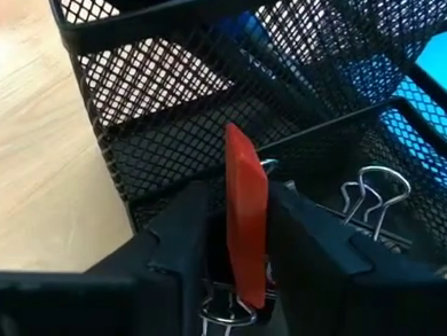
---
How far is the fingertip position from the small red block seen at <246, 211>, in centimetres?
2 centimetres

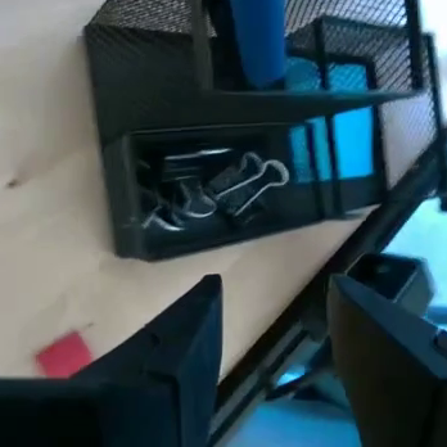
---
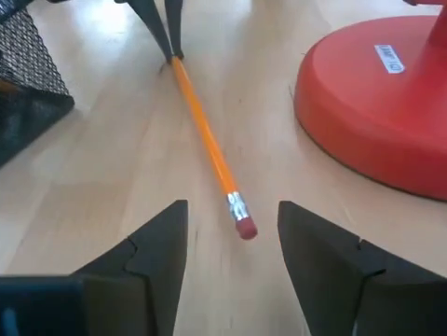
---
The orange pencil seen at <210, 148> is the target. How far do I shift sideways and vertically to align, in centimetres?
1 centimetre to the left, then 1 centimetre up

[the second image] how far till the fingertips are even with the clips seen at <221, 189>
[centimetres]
11 centimetres

